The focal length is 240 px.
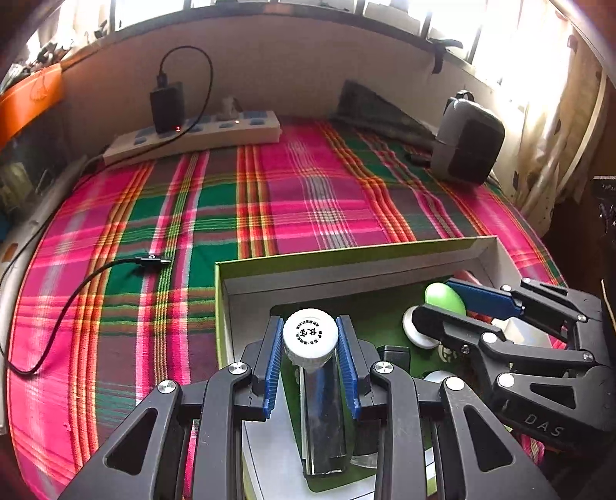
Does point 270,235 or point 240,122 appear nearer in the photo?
point 270,235

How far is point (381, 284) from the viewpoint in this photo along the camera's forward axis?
0.547ft

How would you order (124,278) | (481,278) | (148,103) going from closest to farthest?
(124,278) < (481,278) < (148,103)

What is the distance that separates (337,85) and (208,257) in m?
0.362

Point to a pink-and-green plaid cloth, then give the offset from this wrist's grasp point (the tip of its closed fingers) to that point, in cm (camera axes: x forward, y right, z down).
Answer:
[293,192], offset (9.0, -1.3, -10.1)

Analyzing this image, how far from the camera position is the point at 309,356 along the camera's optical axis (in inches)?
3.90

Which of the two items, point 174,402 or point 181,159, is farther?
point 181,159

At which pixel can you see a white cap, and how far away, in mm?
[310, 334], 106 mm

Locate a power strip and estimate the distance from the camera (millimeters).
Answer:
[200,135], 249 millimeters

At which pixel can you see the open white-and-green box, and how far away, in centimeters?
[346,255], 14.2 centimeters

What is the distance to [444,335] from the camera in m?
0.102

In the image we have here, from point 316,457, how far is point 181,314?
0.116 meters

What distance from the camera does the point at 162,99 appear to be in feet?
0.673

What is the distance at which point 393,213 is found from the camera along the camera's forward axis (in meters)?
0.226

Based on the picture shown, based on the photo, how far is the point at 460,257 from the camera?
180mm

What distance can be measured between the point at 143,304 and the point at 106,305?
36 mm

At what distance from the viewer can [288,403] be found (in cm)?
11.3

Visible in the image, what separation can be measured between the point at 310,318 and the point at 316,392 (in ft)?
0.132

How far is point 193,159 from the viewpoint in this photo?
0.250 meters

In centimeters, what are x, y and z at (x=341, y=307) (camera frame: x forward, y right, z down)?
(15.2, 2.2, 3.0)

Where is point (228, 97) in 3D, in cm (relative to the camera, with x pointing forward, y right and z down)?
(27.3, -11.5, -24.1)
